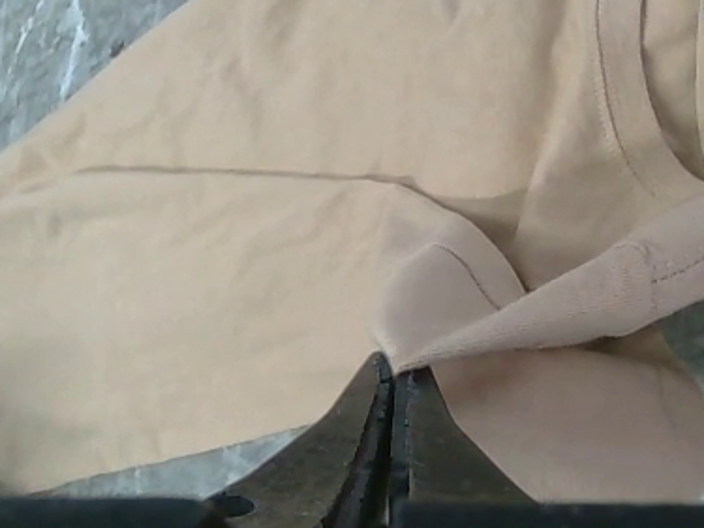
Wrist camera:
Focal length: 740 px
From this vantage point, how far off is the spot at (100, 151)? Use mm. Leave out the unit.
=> 457
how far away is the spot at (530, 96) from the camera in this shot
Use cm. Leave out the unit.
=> 31.0
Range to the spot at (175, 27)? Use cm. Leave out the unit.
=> 42.6
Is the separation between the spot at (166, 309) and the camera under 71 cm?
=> Yes.
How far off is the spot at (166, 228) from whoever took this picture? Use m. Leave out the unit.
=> 0.431
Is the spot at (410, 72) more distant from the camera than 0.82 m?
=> No.
